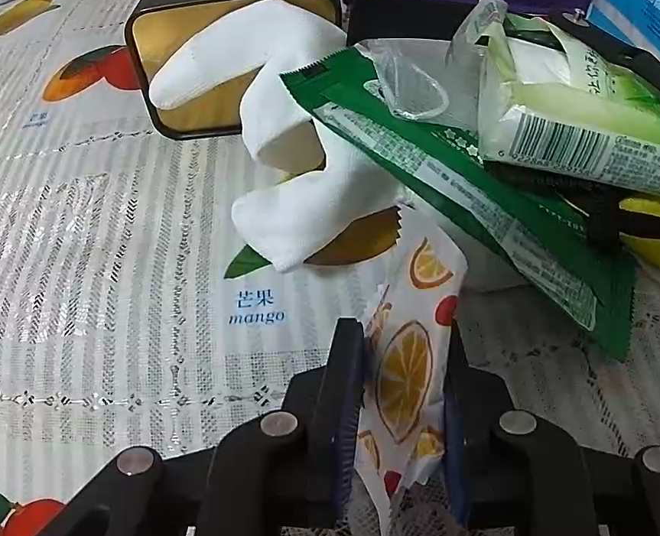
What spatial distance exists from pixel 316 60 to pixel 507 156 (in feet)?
0.21

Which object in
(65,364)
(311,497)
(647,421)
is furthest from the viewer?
(65,364)

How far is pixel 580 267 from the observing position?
125 millimetres

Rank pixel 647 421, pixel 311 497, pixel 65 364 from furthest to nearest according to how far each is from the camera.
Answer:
pixel 65 364
pixel 647 421
pixel 311 497

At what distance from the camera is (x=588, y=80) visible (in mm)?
115

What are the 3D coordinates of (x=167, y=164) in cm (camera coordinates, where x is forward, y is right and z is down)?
(18.1, -6.7, -4.1)

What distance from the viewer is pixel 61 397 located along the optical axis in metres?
0.13

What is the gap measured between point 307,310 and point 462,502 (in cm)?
8.5

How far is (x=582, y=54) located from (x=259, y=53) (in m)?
0.10

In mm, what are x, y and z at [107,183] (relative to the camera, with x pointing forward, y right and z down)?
(177, -93, -32)

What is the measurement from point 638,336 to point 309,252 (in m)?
0.11

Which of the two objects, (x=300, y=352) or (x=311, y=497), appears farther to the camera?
(x=300, y=352)

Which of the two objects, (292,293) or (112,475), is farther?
(292,293)

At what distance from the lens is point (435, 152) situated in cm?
12.4

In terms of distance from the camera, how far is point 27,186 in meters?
0.18

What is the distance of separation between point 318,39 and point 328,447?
0.12m

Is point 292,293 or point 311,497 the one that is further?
point 292,293

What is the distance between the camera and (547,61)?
0.389ft

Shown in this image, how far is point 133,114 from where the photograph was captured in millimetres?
201

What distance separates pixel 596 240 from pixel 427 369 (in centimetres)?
8.1

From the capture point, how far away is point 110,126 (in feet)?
0.65

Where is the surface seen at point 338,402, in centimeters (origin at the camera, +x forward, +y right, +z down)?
(8.4, 0.1, 2.5)

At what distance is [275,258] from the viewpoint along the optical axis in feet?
0.41
